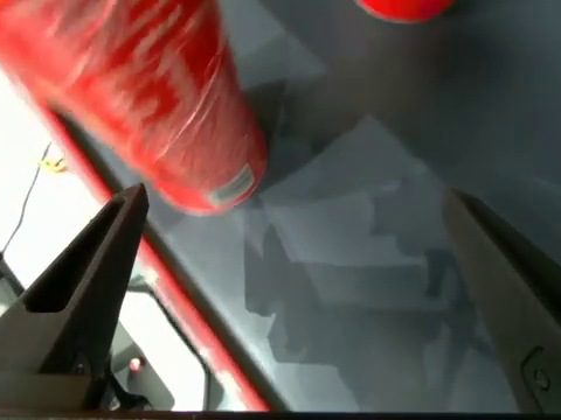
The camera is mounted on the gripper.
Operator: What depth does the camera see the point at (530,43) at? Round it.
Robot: Its depth is about 25 centimeters.
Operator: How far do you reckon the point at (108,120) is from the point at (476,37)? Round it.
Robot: The distance is about 24 centimeters.
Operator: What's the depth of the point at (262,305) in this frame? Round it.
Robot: About 22 centimeters.
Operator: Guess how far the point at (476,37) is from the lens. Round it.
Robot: The camera is 26 centimeters from the point at (476,37).
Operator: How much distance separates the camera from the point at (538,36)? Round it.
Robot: Its depth is about 25 centimeters.
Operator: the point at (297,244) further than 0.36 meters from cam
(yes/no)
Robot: no
